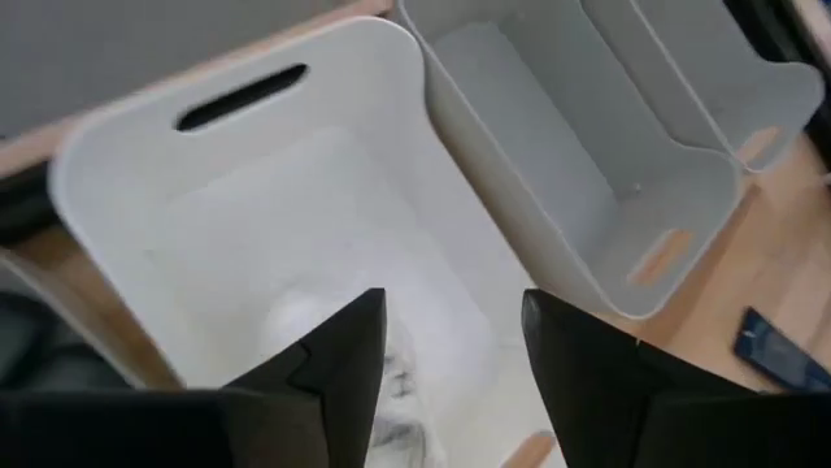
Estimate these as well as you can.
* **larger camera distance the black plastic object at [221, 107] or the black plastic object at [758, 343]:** The black plastic object at [758, 343]
